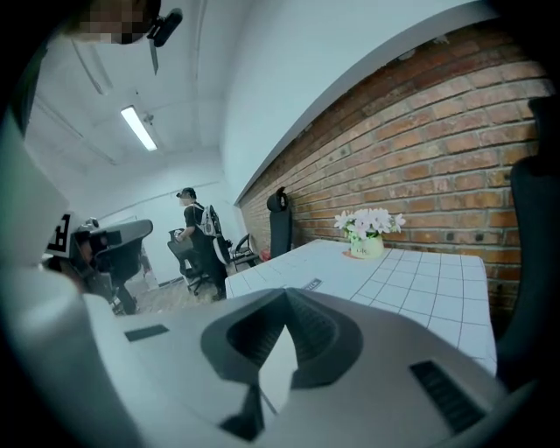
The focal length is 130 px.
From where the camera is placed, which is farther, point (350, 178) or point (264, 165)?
point (264, 165)

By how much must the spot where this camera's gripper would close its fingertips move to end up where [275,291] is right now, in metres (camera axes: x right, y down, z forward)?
(0.000, 0.001, -0.011)

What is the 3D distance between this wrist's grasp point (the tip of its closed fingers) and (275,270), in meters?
0.493

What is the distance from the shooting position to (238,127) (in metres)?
1.368

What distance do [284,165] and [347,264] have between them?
899 millimetres

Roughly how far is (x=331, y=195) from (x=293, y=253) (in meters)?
0.395

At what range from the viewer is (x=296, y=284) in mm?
421

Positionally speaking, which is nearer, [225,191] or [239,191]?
[239,191]

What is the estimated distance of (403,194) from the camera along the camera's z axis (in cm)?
39.1

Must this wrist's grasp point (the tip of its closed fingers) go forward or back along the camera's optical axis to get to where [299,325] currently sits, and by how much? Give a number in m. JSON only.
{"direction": "back", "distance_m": 0.026}

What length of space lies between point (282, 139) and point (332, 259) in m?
0.753

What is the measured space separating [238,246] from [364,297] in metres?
2.657

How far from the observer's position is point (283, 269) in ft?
1.865

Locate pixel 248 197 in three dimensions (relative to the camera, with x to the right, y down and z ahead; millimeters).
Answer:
(-663, -460, 2350)

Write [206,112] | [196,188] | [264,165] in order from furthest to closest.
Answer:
[196,188] > [206,112] > [264,165]

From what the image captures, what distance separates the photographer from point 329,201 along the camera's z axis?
0.746 metres

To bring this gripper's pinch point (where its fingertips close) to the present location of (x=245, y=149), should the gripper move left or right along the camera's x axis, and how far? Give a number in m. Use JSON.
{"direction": "left", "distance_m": 0.432}

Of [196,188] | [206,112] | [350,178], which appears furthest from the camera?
[196,188]

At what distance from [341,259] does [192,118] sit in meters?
3.310

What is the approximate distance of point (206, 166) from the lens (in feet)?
10.180

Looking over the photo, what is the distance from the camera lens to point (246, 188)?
75.52 inches

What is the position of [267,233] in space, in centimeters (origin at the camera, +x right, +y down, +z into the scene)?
(-24.6, 16.2, 191.7)

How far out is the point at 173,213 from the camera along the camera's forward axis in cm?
270.8

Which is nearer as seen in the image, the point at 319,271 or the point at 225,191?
the point at 319,271

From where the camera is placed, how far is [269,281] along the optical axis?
19.37 inches

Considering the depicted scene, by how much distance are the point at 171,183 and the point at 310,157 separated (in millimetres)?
3641

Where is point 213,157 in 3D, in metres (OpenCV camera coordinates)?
(-1.949, -1.814, 3.182)
